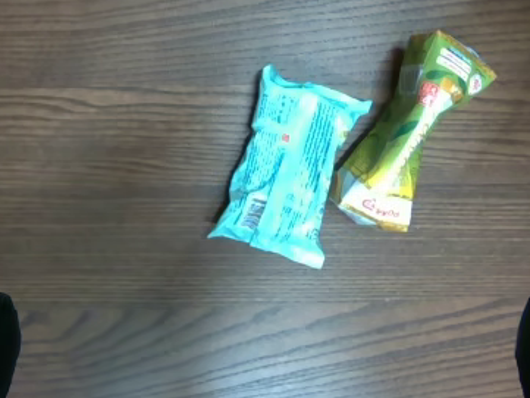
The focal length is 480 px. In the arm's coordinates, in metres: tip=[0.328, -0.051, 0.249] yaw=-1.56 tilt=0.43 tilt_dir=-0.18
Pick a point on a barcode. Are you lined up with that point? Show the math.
Barcode: at (256, 204)
Where the gripper would land: (228, 189)
Gap right in the picture ≈ 0.019 m
Gap up in the picture ≈ -0.009 m
Picture right, in the arm's axes = (cos(yaw), sin(yaw)) = (cos(-1.56), sin(-1.56)) = (0.011, -1.000)
Picture up, in the arm's axes = (-sin(yaw), cos(yaw)) = (1.000, 0.011)
Move = gap right · picture right + gap up · picture up = 0.019 · (0.011, -1.000) + (-0.009) · (1.000, 0.011) = (-0.009, -0.019) m
Target = tip + move = (0.328, -0.051) + (-0.009, -0.019) = (0.319, -0.070) m
Length of the move = √((-0.009)² + (-0.019)²) = 0.021 m
Lined up (within 0.02 m)? 0.021 ≥ 0.02, so no
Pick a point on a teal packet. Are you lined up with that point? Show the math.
Teal packet: at (306, 116)
Where the gripper would land: (228, 189)
Gap right in the picture ≈ 0.052 m
Gap up in the picture ≈ 0.051 m
Picture right, in the arm's axes = (cos(yaw), sin(yaw)) = (cos(-1.56), sin(-1.56)) = (0.011, -1.000)
Picture up, in the arm's axes = (-sin(yaw), cos(yaw)) = (1.000, 0.011)
Move = gap right · picture right + gap up · picture up = 0.052 · (0.011, -1.000) + 0.051 · (1.000, 0.011) = (0.052, -0.051) m
Target = tip + move = (0.328, -0.051) + (0.052, -0.051) = (0.380, -0.102) m
Length of the move = √(0.052² + (-0.051)²) = 0.073 m
Lined up (within 0.02 m)? 0.073 ≥ 0.02, so no
